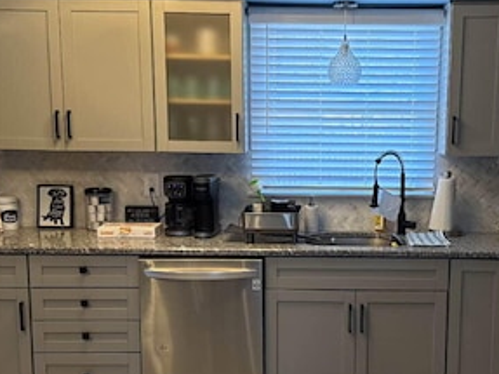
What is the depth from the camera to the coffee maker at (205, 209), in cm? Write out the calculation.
Edge pixels: (206, 174), (205, 237)
True span parallel to the image plane ≈ 34.5 cm
Span in the image = sqrt((206 - 205)^2 + (237 - 174)^2) = 63 px
Focal length ≈ 720 px
Depth = focal length * true span / span in the image = 720 * 34.5 / 63 = 394.3 cm
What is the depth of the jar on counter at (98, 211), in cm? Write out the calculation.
Edge pixels: (93, 187), (93, 230)
True span parallel to the image plane ≈ 24.2 cm
Span in the image = 230 - 187 = 43 px
Depth = focal length * true span / span in the image = 720 * 24.2 / 43 = 405.2 cm
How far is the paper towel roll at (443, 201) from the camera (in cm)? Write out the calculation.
Edge pixels: (450, 170), (440, 232)
True span parallel to the image plane ≈ 34.7 cm
Span in the image = sqrt((450 - 440)^2 + (232 - 170)^2) = 63 px
Depth = focal length * true span / span in the image = 720 * 34.7 / 63 = 396.6 cm
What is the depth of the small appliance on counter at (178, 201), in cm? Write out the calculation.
Edge pixels: (178, 174), (179, 235)
True span parallel to the image plane ≈ 33.0 cm
Span in the image = sqrt((179 - 178)^2 + (235 - 174)^2) = 61 px
Depth = focal length * true span / span in the image = 720 * 33.0 / 61 = 389.5 cm
